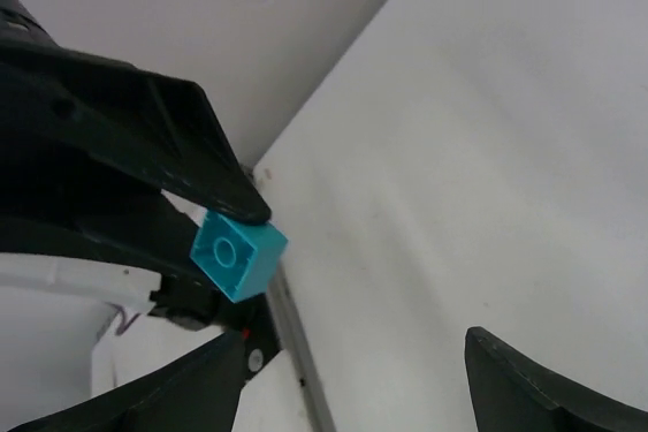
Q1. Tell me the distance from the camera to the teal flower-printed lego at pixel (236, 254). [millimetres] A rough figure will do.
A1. Estimated at 193 mm.

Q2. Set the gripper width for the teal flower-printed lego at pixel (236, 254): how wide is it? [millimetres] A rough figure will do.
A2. That'd be about 38 mm.

